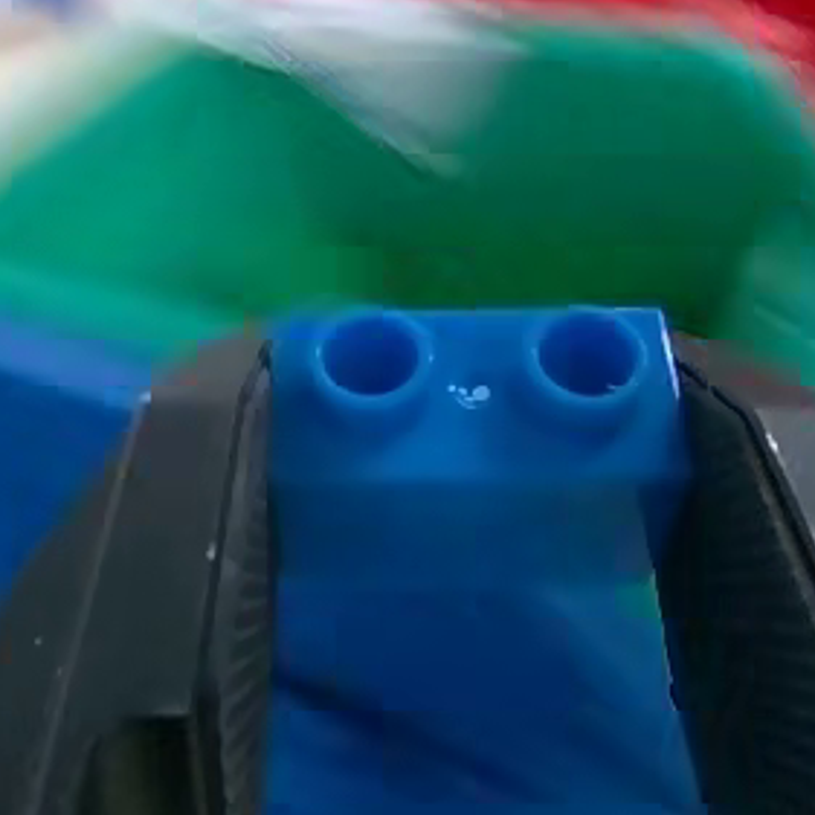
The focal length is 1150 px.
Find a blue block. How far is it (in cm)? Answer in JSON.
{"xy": [477, 451], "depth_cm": 8.6}
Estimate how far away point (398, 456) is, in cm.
8.6
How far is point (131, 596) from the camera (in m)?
0.064
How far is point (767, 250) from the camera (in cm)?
22.5
